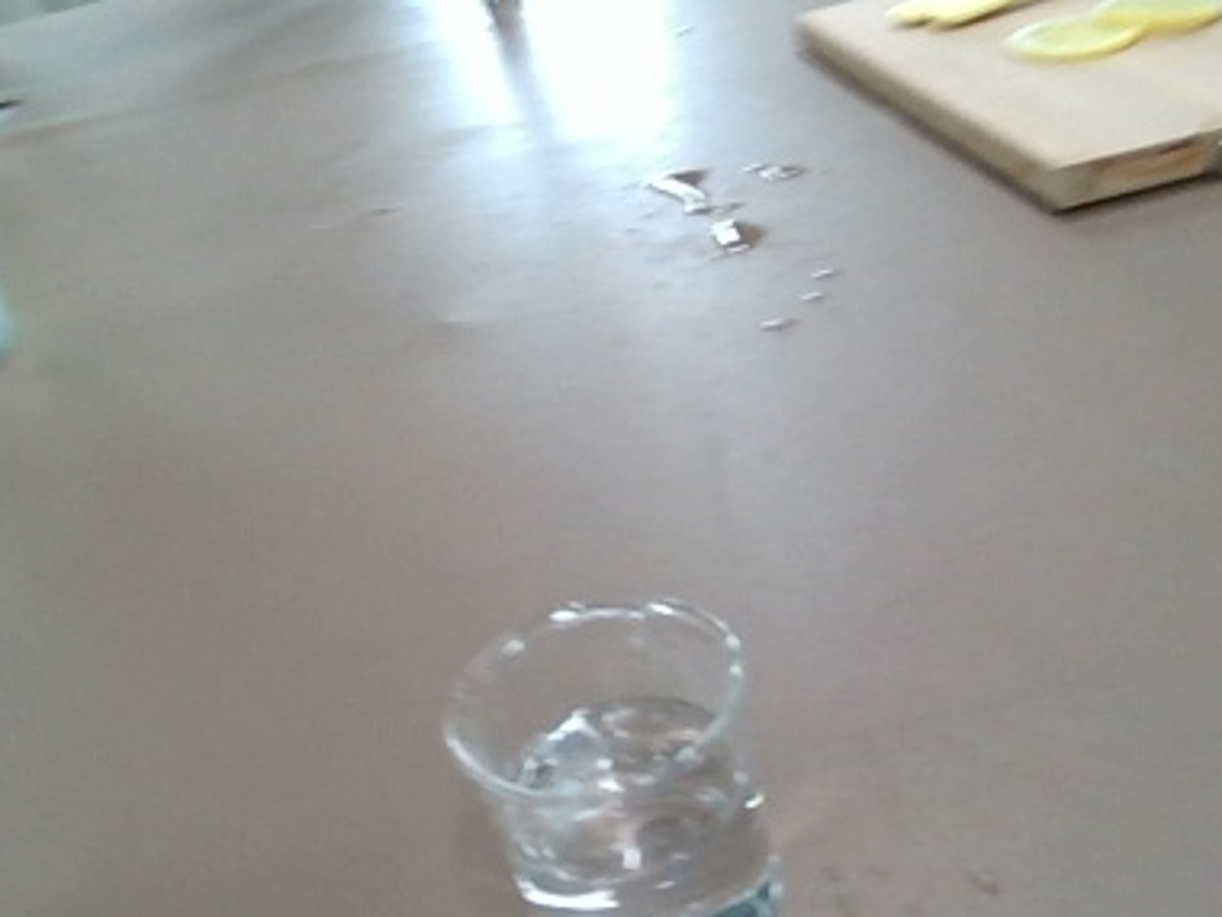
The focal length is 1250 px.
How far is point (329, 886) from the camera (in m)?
0.256
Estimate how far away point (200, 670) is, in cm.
32.9
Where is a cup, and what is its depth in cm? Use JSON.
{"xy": [593, 719], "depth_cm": 23.7}
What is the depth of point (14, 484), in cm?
44.7
